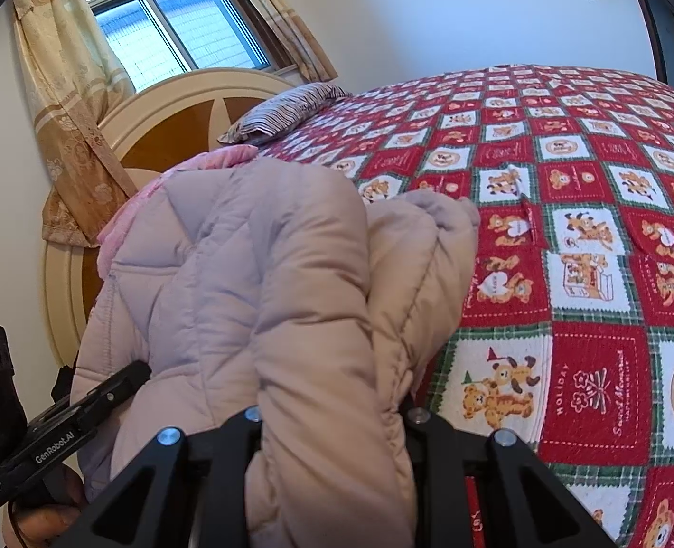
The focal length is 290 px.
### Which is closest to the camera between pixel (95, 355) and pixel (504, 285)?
pixel (95, 355)

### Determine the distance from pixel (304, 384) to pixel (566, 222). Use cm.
28.7

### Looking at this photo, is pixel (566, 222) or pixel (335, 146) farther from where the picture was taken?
pixel (335, 146)

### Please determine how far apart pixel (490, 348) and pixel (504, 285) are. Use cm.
6.0

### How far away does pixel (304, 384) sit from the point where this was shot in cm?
6.6

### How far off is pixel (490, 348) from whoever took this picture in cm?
18.2

